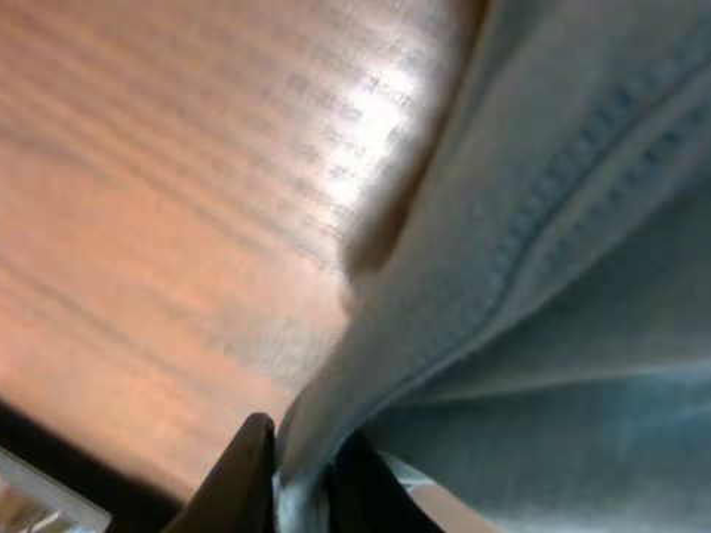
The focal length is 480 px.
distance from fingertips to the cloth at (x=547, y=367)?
54 mm

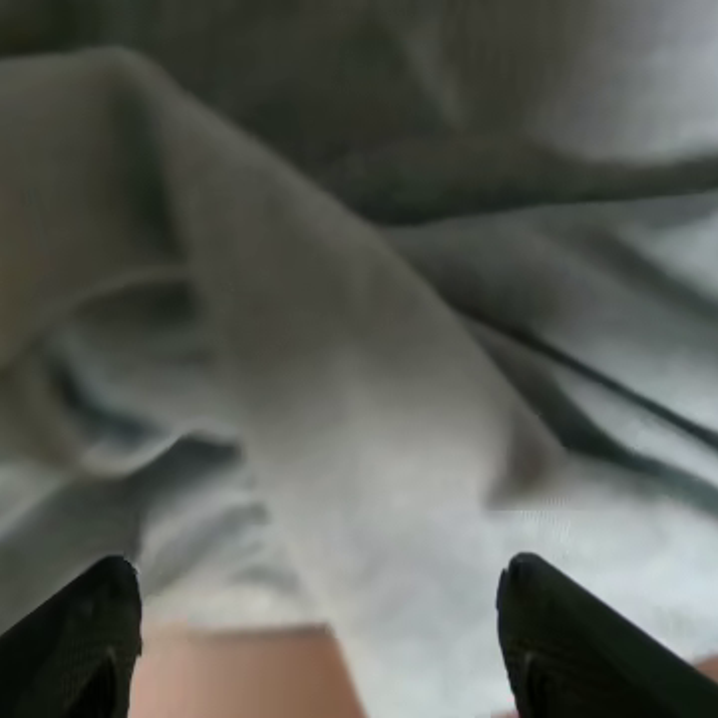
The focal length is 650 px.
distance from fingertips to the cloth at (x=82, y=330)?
50 mm

